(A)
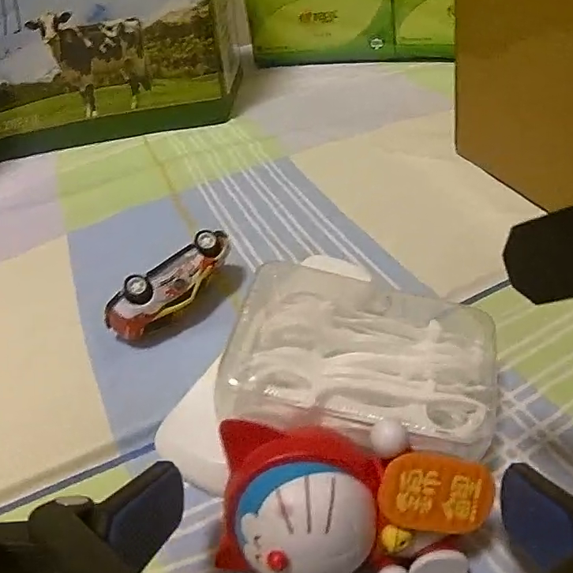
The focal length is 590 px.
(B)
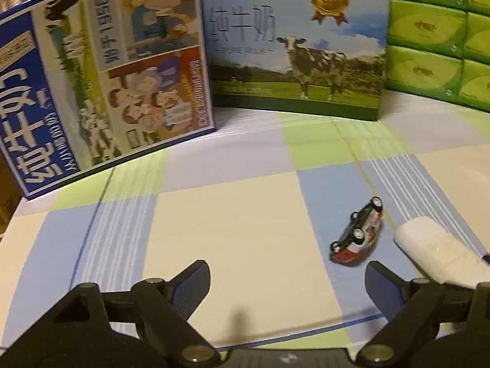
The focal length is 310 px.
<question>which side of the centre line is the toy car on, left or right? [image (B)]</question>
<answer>right</answer>
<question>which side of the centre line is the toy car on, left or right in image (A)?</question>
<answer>left</answer>
